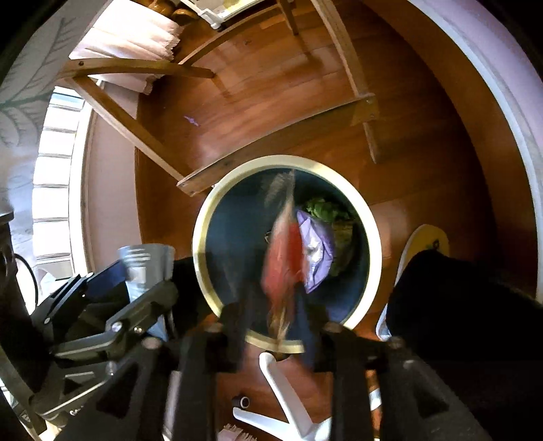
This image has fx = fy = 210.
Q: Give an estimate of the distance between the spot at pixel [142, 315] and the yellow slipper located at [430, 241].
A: 453 mm
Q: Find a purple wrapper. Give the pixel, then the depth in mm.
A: [317, 251], 368 mm
